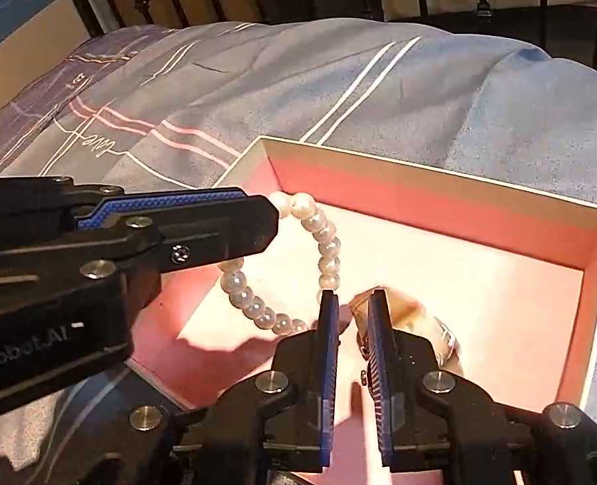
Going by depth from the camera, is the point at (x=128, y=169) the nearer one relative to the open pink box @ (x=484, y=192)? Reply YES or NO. NO
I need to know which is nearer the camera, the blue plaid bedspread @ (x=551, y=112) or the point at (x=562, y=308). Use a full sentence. In the depth comparison of the blue plaid bedspread @ (x=551, y=112) and the point at (x=562, y=308), the closer one is the point at (x=562, y=308).
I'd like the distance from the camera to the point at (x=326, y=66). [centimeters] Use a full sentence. From the viewpoint of this photo, the point at (x=326, y=66) is 31.6 centimeters away.
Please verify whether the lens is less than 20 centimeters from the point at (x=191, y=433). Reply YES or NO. YES
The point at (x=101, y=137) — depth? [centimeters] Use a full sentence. From where the picture was taken, the point at (x=101, y=137) is about 40.4 centimeters away.
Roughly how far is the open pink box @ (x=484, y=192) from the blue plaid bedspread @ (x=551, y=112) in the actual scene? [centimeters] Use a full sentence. From the open pink box @ (x=484, y=192) to the blue plaid bedspread @ (x=551, y=112) it is 12.7 centimeters.
